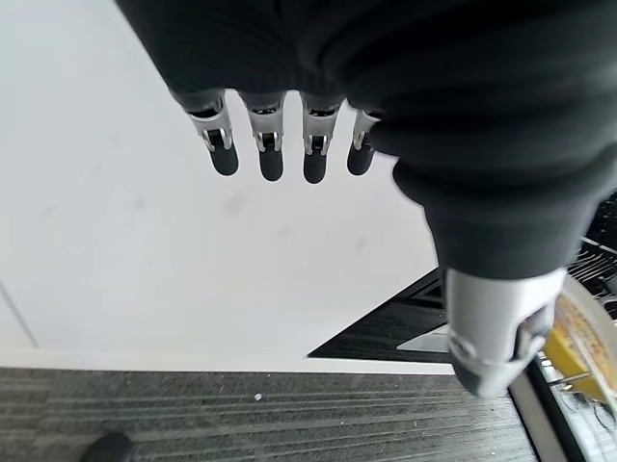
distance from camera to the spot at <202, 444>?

about 52.6 cm

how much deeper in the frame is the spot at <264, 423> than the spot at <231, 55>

about 52.7 cm

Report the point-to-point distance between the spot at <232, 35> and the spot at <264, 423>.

about 66.8 cm

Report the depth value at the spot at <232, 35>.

about 6.3 cm

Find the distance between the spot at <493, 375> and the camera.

about 7.9 cm

